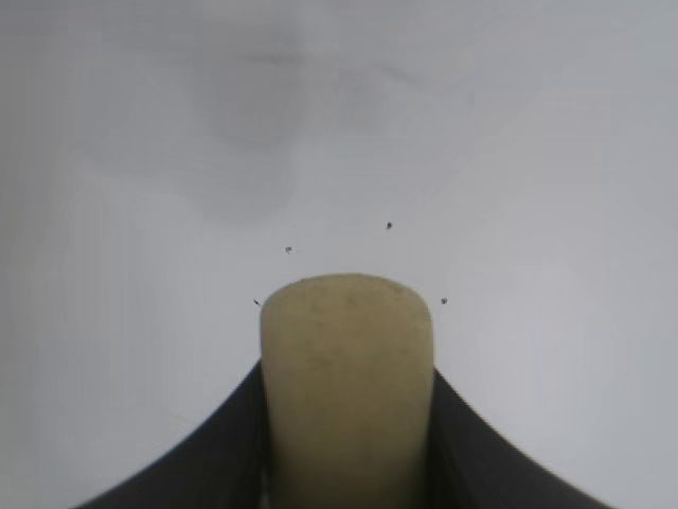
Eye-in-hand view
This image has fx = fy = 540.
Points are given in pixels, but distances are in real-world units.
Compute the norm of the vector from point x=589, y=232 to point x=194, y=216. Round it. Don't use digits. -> Eighteen centimetres
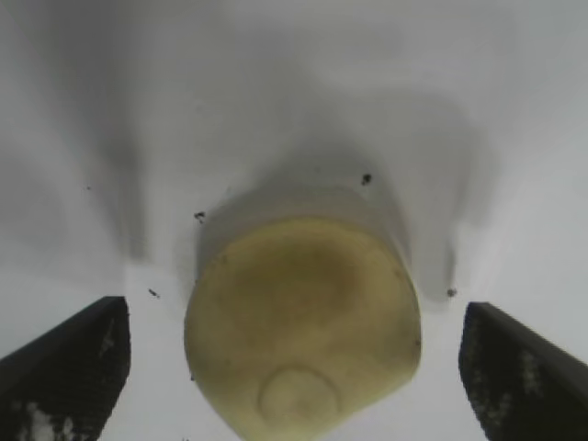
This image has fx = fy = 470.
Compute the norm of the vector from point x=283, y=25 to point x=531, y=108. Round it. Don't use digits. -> Six centimetres
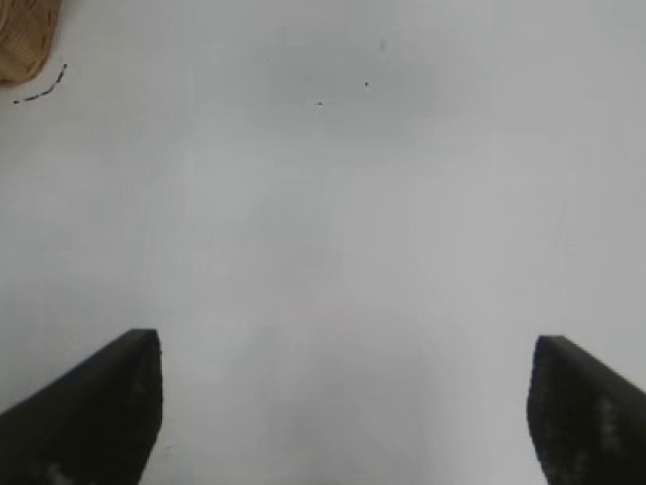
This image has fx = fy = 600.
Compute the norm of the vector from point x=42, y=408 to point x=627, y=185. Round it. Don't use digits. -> Thirty-eight centimetres
